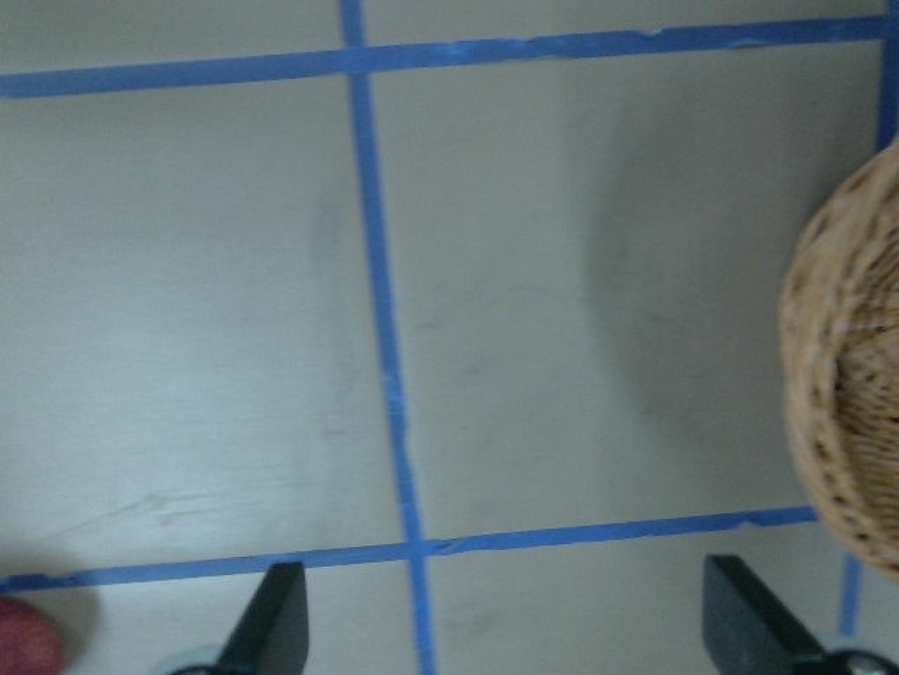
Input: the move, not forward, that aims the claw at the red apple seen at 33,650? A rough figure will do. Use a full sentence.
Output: To aim the arm at the red apple seen at 33,650, jog it 23 cm to the left and 12 cm down.
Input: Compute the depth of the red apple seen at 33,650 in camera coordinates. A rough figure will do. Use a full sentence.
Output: The red apple seen at 33,650 appears at a camera distance of 33 cm.
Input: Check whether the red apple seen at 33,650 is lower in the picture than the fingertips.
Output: Yes.
